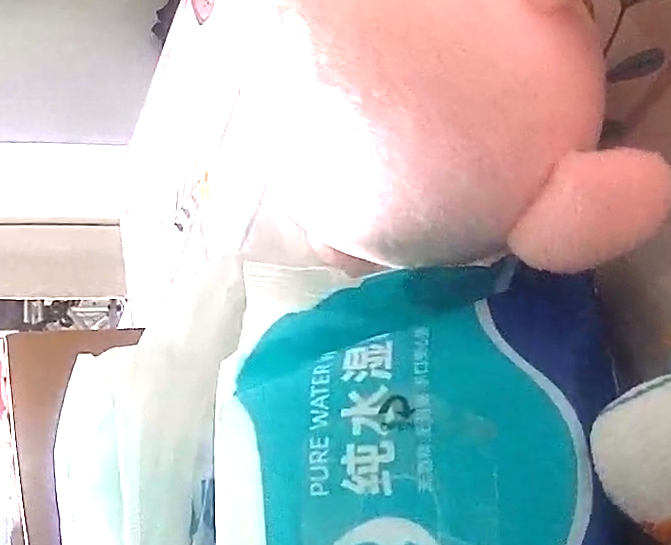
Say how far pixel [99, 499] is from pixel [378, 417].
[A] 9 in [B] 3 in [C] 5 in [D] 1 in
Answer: C
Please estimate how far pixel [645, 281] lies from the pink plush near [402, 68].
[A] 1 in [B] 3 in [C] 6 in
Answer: B
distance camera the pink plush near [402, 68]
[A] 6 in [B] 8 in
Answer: A
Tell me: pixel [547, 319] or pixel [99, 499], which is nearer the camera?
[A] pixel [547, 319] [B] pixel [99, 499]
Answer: A
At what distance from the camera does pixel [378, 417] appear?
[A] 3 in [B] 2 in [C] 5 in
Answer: C
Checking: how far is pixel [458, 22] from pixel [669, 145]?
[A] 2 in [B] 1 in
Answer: A
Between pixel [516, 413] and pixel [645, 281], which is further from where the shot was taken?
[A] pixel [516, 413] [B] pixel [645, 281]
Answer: B
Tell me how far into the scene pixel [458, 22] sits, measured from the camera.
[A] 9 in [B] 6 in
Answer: B
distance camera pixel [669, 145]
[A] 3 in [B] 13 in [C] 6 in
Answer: C
